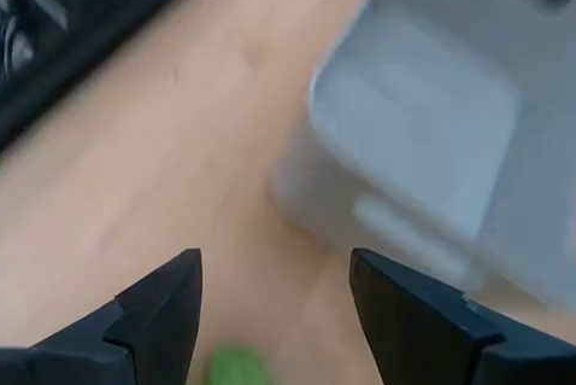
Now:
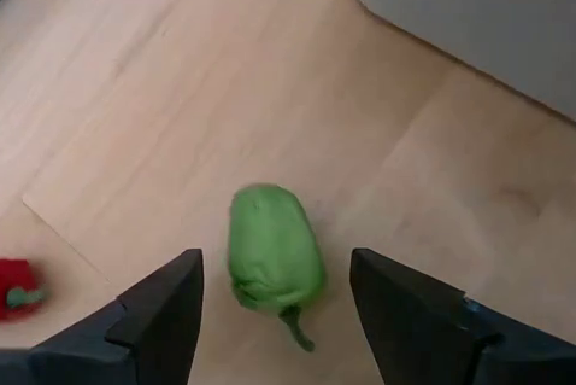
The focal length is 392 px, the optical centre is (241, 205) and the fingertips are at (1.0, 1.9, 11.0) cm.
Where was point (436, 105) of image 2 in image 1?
[325, 280]
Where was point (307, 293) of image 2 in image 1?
out of view
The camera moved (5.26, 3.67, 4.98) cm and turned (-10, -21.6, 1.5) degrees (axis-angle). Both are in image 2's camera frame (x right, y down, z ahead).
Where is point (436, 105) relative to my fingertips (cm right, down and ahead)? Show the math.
Same point in image 1: (325, 280)
Lens distortion: small
Without the rotation = (325, 280) rotated by (10, 21.6, -1.5) degrees = (500, 212)
Parallax in y = 212 - 105 = 107 px
Pixels from centre = 212 - 205 = 7 px
Depth = (focal length * move down - pixels from centre * move ahead) / parallax = (392 * 3.67 - 7 * 4.98) / 107 = (1438.64 - 34.86) / 107 = 1403.78 / 107 = 13.1 cm
Right of the camera = (x - centre x) * depth / focal length = (436 - 241) * 13.1 / 392 = 6.5 cm
Down from the camera = (y - centre y) * depth / focal length = (105 - 205) * 13.1 / 392 = -3.3 cm
From the fingertips = (right, down, depth) - fingertips = (6.5, -3.3, 13.1) - (1.0, 1.9, 11.0) = (5.5, -5.2, 2.1) cm
Would the fingertips close on that exact spot? no
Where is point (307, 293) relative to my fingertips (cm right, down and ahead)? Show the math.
Same point in image 1: out of view, so can't triangulate
Depth ≈ 10.2 cm
Right of the camera = (x - centre x) * depth / focal length = (307 - 241) * 10.2 / 392 = 1.7 cm
Down from the camera = (y - centre y) * depth / focal length = (293 - 205) * 10.2 / 392 = 2.3 cm
From the fingertips = (right, down, depth) - fingertips = (1.7, 2.3, 10.2) - (1.0, 1.9, 11.0) = (0.7, 0.4, -0.8) cm
Would the fingertips close on that exact spot? yes
